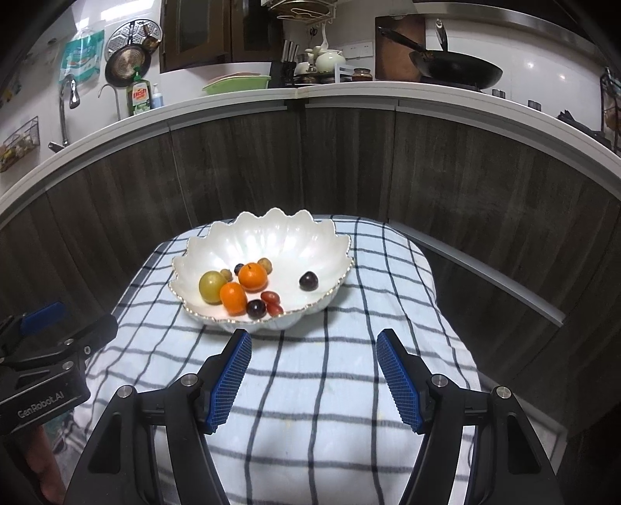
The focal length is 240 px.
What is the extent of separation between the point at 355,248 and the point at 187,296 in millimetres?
312

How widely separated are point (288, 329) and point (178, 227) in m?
0.528

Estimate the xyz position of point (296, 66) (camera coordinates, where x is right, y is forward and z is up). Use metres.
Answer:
(-0.093, 0.935, 1.069)

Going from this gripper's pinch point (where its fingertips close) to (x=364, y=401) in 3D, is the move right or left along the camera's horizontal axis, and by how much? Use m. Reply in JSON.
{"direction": "right", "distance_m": 0.054}

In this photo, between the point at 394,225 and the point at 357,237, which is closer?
the point at 357,237

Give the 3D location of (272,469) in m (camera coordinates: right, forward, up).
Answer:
(-0.040, 0.169, -0.194)

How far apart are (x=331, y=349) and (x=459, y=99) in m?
0.518

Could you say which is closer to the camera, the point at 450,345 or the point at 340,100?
the point at 450,345

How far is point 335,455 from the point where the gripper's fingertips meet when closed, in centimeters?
15.7

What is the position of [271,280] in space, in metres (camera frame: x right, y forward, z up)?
(-0.069, 0.389, -0.020)

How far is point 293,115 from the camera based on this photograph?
70.7 centimetres

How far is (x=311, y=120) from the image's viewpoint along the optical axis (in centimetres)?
68.8

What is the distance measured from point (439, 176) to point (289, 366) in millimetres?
508

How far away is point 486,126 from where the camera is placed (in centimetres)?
32.7

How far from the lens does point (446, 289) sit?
0.596 metres

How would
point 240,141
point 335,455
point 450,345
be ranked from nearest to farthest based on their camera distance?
point 335,455 → point 450,345 → point 240,141

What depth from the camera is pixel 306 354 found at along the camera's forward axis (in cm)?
28.5

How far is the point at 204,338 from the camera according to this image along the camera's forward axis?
304 mm

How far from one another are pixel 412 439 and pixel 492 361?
22.98 inches

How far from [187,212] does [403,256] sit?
59.9 cm

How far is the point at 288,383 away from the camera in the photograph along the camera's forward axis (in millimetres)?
253

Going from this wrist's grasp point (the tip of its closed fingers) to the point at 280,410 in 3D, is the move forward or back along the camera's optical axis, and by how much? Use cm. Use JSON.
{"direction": "forward", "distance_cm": 9.6}

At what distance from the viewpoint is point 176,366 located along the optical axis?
26.1cm

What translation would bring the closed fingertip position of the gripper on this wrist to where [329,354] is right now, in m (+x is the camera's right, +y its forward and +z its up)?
(0.018, 0.153, -0.070)

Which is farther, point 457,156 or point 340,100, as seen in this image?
point 340,100

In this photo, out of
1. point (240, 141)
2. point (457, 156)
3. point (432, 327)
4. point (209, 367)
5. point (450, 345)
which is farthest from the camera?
point (240, 141)

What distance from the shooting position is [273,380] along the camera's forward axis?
0.255 meters
